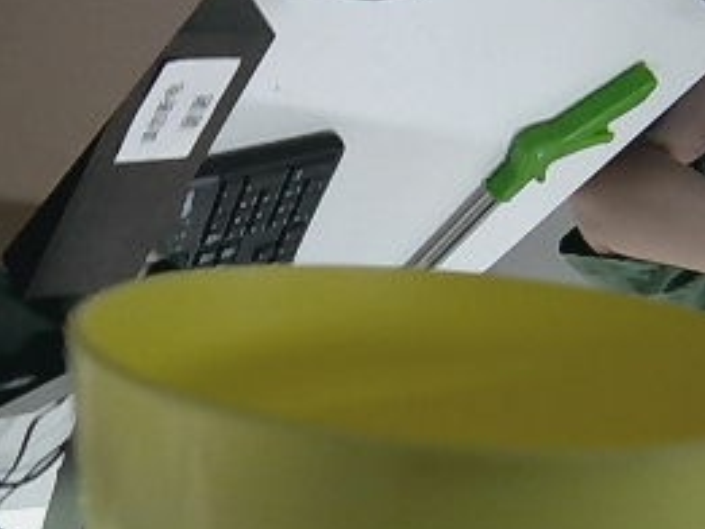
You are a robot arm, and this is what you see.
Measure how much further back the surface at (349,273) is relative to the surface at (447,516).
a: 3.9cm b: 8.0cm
b
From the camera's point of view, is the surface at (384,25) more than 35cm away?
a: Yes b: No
a
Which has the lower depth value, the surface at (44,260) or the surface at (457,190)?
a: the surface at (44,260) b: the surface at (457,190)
a
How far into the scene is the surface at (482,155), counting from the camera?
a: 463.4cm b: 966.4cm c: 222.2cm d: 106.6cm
d
